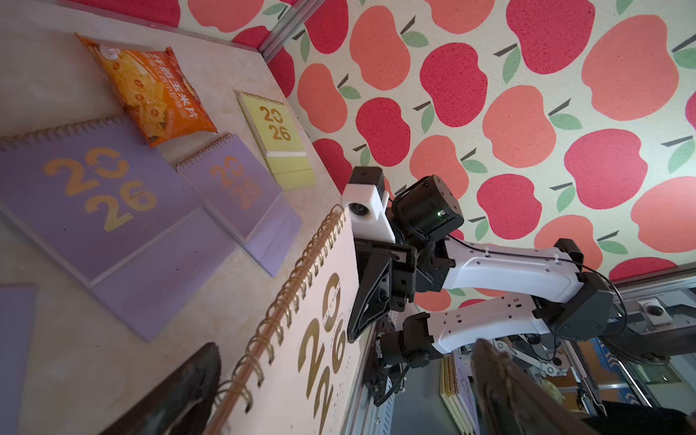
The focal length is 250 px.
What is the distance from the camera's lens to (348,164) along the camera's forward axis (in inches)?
30.89

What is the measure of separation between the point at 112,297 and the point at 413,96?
2.276 ft

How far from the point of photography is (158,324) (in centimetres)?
26.9

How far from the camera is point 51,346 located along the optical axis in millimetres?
203

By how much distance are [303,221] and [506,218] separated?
1.844 feet

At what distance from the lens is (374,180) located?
0.721ft

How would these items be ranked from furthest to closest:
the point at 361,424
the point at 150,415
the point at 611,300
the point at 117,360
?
the point at 361,424 → the point at 611,300 → the point at 117,360 → the point at 150,415

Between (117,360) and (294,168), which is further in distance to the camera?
(294,168)

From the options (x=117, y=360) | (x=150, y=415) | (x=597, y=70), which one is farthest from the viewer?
(x=597, y=70)

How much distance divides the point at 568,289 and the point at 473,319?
0.165m

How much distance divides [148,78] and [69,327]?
0.279m

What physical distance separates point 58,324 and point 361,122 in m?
0.685

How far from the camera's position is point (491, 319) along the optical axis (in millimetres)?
463

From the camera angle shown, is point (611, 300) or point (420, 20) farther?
point (420, 20)

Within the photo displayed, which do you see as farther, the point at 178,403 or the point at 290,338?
the point at 290,338

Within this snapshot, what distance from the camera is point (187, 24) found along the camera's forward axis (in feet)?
1.604

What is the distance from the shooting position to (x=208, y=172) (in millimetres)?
385

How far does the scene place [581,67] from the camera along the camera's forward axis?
53.6 cm

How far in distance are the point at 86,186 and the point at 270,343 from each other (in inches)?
12.40

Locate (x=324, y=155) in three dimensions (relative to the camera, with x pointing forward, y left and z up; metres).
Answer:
(0.798, 0.077, 0.190)

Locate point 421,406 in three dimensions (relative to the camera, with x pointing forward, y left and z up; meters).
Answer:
(0.671, -0.194, -0.467)

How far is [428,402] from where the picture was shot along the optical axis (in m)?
0.711

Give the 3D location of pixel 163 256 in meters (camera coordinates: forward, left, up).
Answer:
(0.296, 0.225, -0.044)
